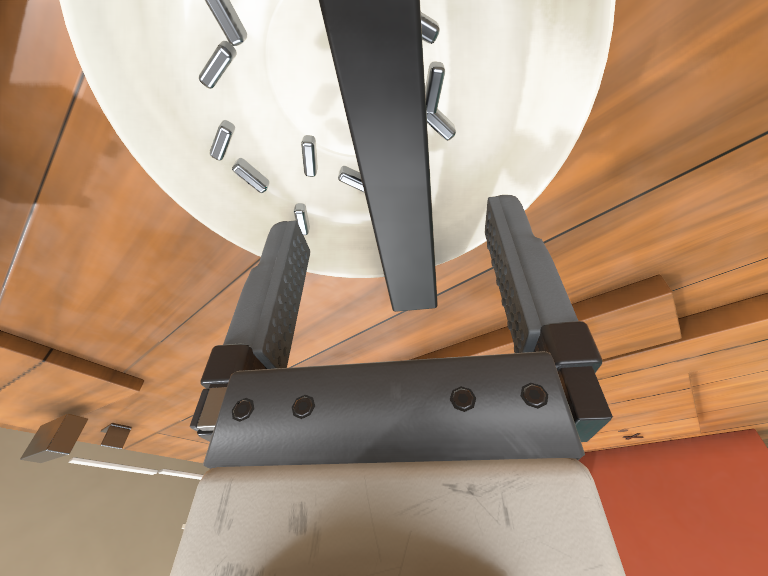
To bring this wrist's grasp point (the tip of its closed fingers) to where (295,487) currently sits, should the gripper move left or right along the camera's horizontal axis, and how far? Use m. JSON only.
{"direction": "left", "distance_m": 0.018}

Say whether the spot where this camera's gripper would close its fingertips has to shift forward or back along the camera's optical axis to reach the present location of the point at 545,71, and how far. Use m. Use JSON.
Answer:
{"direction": "forward", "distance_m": 0.020}

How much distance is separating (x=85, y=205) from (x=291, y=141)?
0.559 feet

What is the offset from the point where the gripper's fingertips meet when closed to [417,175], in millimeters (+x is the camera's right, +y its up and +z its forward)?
(10, 22, 8)

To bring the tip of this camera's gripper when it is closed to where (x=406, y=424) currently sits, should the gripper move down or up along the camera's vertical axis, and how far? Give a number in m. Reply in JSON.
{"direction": "down", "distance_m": 0.049}

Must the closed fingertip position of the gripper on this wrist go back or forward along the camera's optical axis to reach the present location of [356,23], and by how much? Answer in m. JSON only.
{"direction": "back", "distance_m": 0.030}

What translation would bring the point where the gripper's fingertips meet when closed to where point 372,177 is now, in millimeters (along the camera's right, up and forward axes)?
(-8, 21, 9)

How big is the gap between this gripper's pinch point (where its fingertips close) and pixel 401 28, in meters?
0.060

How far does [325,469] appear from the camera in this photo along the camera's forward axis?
0.060 meters

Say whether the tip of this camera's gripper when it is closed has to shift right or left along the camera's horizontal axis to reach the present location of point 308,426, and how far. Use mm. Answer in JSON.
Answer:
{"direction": "left", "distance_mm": 18}

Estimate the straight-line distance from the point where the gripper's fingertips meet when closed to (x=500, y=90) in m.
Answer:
0.100

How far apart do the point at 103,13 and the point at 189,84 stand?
42 millimetres

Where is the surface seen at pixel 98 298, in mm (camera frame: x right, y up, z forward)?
(-278, -10, 332)

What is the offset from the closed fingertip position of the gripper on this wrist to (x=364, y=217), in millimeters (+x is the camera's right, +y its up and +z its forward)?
(-16, 23, 98)

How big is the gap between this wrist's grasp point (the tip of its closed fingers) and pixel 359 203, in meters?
0.101

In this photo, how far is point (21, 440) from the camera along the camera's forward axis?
4.020 ft

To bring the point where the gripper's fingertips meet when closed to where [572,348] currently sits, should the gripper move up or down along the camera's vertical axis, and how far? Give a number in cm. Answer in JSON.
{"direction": "down", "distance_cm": 3.7}

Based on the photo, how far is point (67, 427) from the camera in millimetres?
484

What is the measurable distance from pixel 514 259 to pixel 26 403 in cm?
72.2

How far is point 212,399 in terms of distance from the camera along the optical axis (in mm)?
82
